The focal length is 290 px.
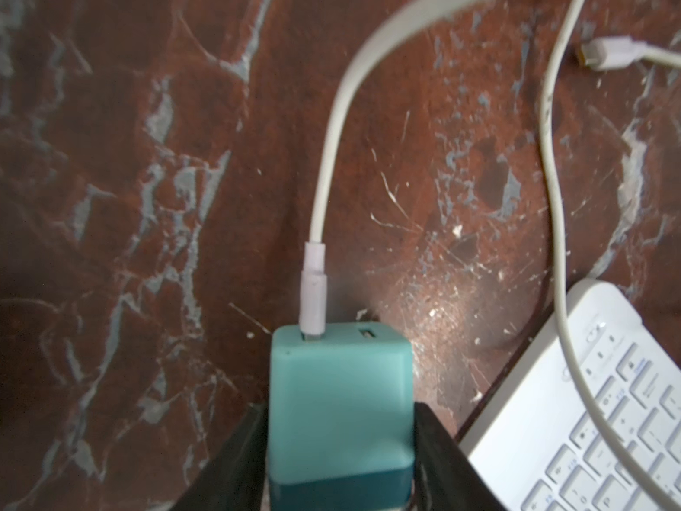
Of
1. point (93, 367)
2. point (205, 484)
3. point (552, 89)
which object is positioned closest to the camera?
point (205, 484)

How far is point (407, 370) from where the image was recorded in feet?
0.268

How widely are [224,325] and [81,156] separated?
62mm

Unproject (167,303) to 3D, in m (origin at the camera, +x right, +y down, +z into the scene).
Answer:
(-0.054, 0.014, 0.090)

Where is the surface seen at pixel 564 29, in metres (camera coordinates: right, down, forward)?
(0.086, -0.081, 0.112)

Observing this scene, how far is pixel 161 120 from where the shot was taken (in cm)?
8.7

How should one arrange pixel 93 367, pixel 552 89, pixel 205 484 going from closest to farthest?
pixel 205 484
pixel 93 367
pixel 552 89

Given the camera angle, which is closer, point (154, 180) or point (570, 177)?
point (154, 180)

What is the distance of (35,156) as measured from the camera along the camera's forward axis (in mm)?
81

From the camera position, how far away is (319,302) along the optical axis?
83 mm

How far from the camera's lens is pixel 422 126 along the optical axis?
0.104 meters

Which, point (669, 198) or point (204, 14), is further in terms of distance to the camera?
point (669, 198)

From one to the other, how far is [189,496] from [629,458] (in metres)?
0.173

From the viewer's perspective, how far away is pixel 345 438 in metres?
0.076

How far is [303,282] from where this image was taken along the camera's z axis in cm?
8.3

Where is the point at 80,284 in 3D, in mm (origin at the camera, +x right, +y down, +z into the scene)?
(-77, 8, 85)

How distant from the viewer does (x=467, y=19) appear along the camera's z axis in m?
0.105

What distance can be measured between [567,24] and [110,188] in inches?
6.70

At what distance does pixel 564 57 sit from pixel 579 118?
0.023 meters

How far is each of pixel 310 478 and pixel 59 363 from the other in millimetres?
80

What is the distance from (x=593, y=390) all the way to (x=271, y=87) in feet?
0.545

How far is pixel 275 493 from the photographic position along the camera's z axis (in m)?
0.073
